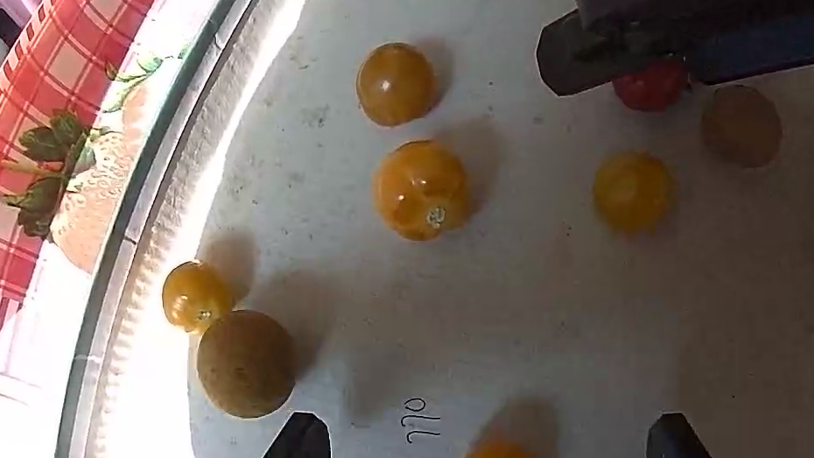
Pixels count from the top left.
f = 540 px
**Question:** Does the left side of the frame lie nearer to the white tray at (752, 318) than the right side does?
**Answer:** no

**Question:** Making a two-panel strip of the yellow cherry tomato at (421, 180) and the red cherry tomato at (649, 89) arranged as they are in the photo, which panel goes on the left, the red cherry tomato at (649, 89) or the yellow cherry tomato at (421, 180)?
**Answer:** the yellow cherry tomato

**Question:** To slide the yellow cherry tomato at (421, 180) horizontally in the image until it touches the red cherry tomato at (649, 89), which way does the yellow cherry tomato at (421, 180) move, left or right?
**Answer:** right

